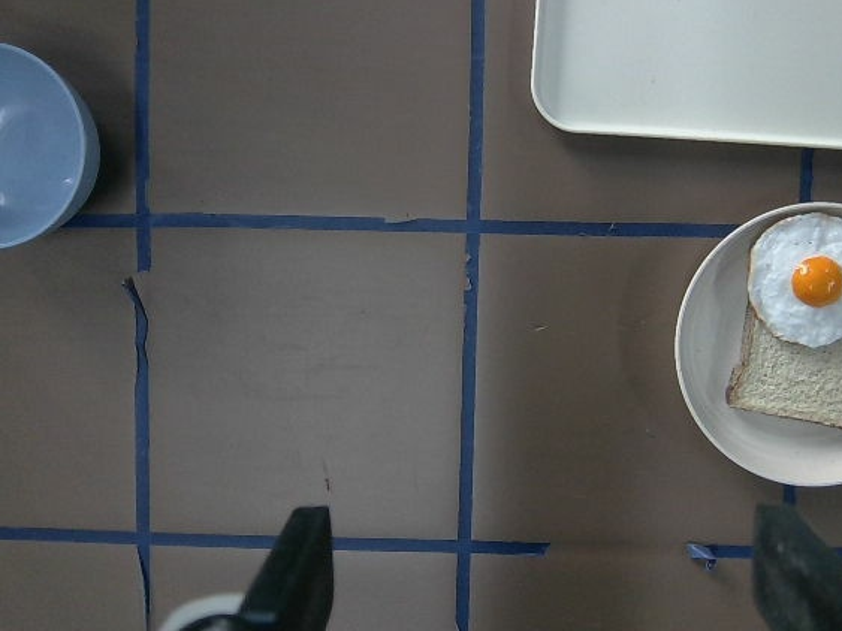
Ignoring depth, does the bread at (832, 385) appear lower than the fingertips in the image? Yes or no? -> No.
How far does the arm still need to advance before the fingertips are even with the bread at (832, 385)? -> It's 0.328 metres.
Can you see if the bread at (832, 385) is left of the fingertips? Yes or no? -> no
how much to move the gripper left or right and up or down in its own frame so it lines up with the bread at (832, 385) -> Move 0.237 metres to the right and 0.056 metres down.
